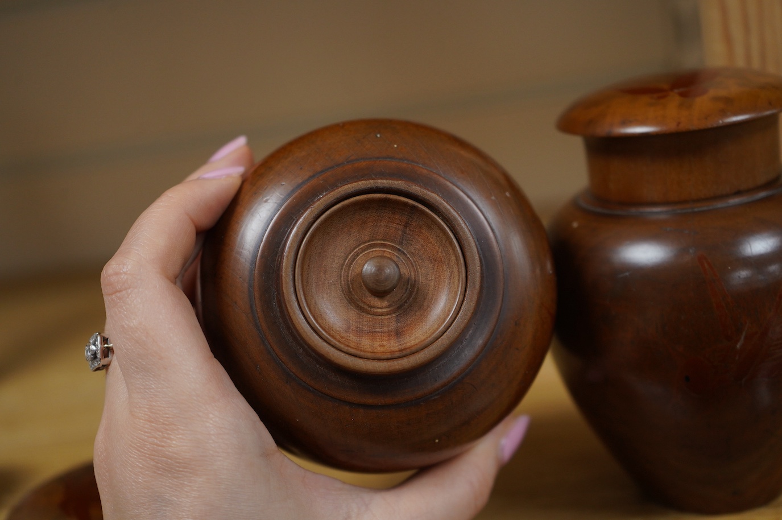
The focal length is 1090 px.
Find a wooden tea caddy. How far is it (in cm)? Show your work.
Location: (379, 294)
Opposite edges: (244, 185), (516, 401)
Span in pixels = √((516 − 244)² + (401 − 185)²) = 347 px
Actual span ≈ 9.3 cm
Distance from the camera = focal length × actual span ÷ span in pixels = 1090 × 9.3 ÷ 347 = 29.2 cm
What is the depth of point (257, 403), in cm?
29.3
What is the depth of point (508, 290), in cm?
29.2
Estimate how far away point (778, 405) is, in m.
0.312
